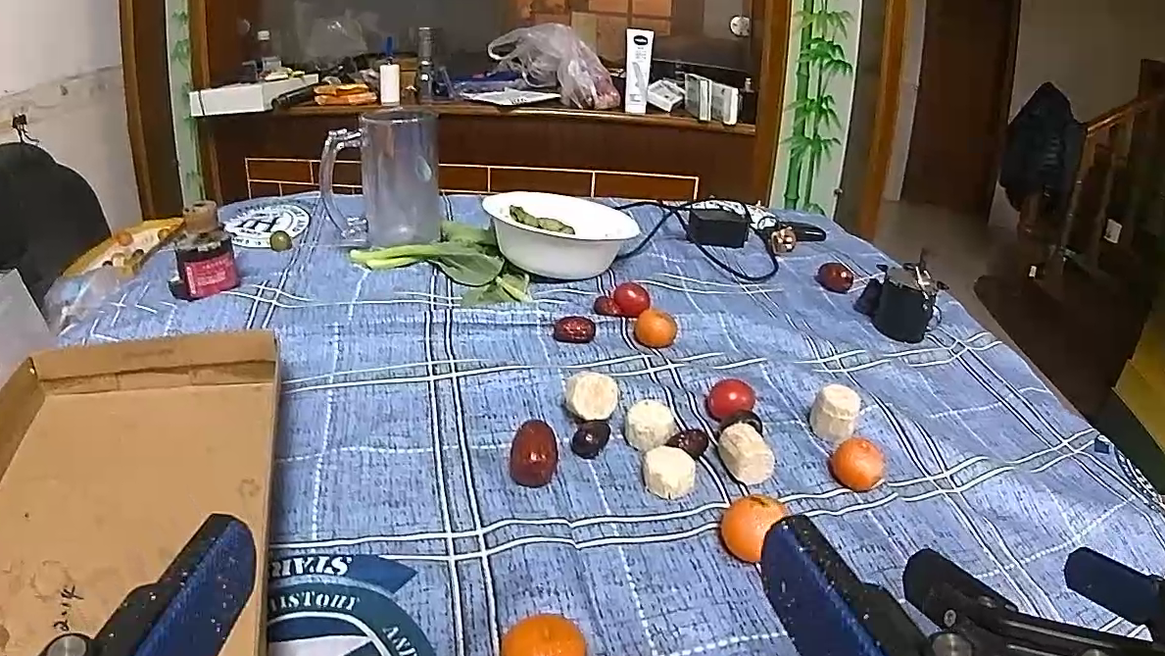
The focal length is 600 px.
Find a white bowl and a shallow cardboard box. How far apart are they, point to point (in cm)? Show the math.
White bowl: pixel (553, 255), depth ≈ 53.3 cm
Shallow cardboard box: pixel (96, 463), depth ≈ 30.4 cm
Offset in the image plane ≈ 33.2 cm
Depth offset = 53.3 - 30.4 = 22.9 cm
Distance = √(offset in the image plane² + depth offset²) = √(33.2² + 22.9²) = 40.3 cm
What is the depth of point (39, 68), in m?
1.09
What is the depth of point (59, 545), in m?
0.24
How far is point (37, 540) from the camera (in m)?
0.24
